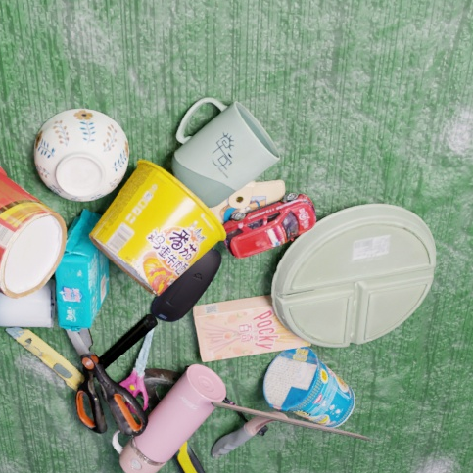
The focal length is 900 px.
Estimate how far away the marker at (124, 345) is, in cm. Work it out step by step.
Edges: (98, 365), (155, 317)
Actual span parallel to the image plane: about 10.4 cm
Span in pixels = sqrt((155 - 98)^2 + (365 - 317)^2) = 75 px
Depth = focal length * actual span / span in pixels = 900 * 10.4 / 75 = 124.8 cm
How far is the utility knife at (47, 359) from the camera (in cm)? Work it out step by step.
Edges: (10, 327), (78, 386)
Actual span parallel to the image plane: about 12.7 cm
Span in pixels = sqrt((78 - 10)^2 + (386 - 327)^2) = 90 px
Depth = focal length * actual span / span in pixels = 900 * 12.7 / 90 = 127.0 cm
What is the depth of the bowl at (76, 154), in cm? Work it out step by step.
Edges: (33, 154), (129, 154)
Actual span parallel to the image plane: about 11.3 cm
Span in pixels = 129 - 33 = 96 px
Depth = focal length * actual span / span in pixels = 900 * 11.3 / 96 = 105.9 cm
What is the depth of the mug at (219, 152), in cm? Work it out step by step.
Edges: (177, 178), (255, 117)
Actual span parallel to the image plane: about 11.6 cm
Span in pixels = sqrt((255 - 177)^2 + (178 - 117)^2) = 99 px
Depth = focal length * actual span / span in pixels = 900 * 11.6 / 99 = 105.5 cm
